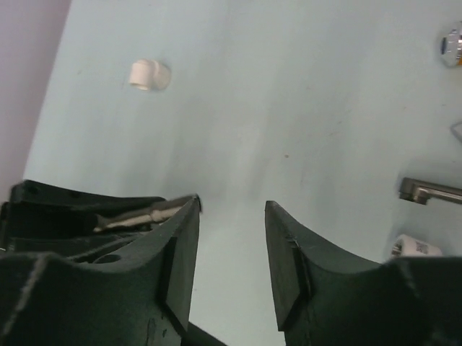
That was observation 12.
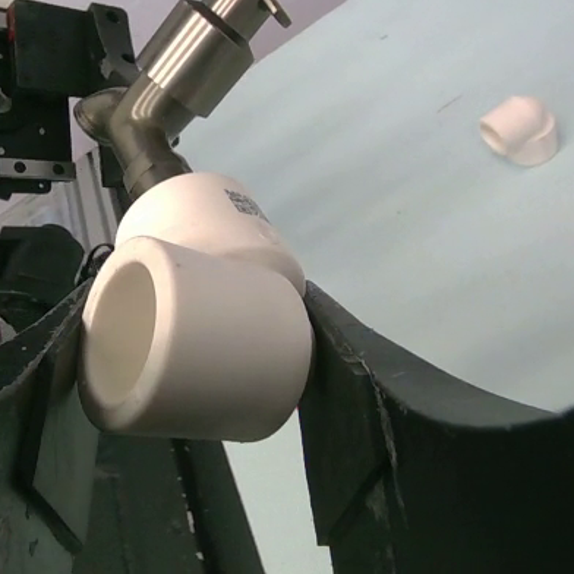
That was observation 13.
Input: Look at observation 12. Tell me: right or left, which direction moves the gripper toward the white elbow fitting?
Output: left
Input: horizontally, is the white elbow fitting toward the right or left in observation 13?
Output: right
